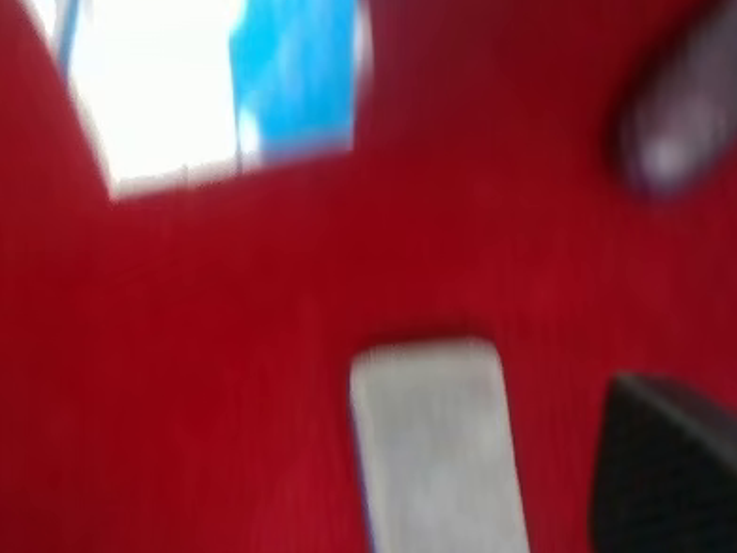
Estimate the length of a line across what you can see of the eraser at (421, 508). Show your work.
Actual size ≈ 5.5 cm
Edge pixels: (367, 517), (519, 494)
Apparent size = √((519 − 367)² + (517 − 494)²) = 154 px
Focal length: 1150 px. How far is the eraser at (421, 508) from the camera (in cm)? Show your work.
Distance from the camera = focal length × actual size ÷ apparent size = 1150 × 5.5 ÷ 154 = 41.1 cm
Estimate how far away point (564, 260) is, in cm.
46.0
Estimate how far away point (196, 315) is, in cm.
44.2
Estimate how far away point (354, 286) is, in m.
0.450
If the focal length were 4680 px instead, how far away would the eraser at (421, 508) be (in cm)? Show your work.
Distance from the camera = focal length × actual size ÷ apparent size = 4680 × 5.5 ÷ 154 = 167.1 cm
